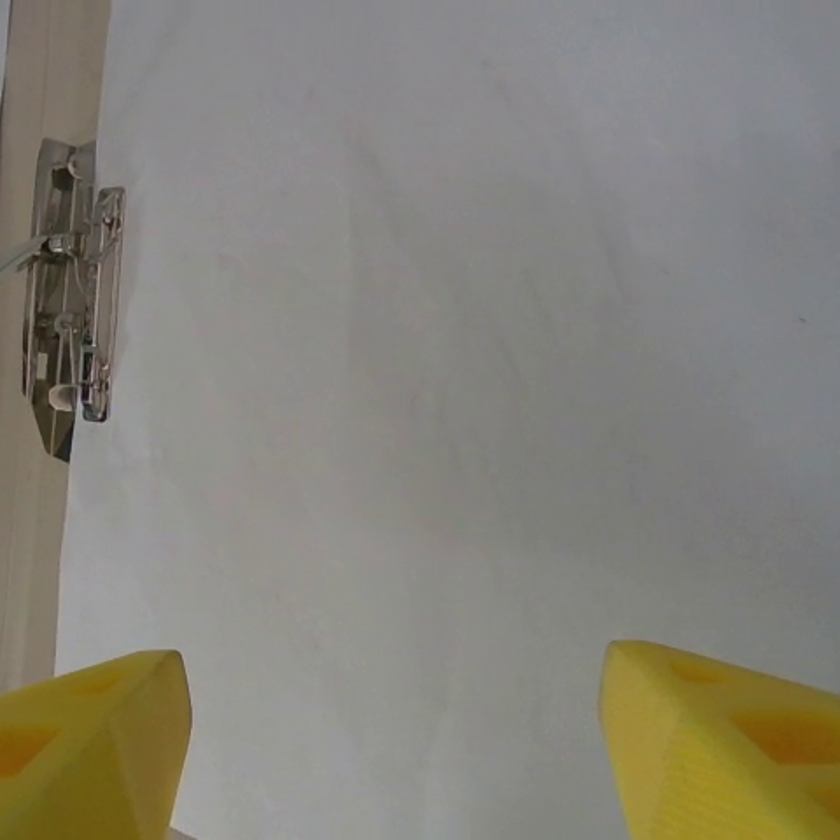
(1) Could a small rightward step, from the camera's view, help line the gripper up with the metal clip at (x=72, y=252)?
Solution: No
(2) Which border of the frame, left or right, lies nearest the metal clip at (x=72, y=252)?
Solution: Left
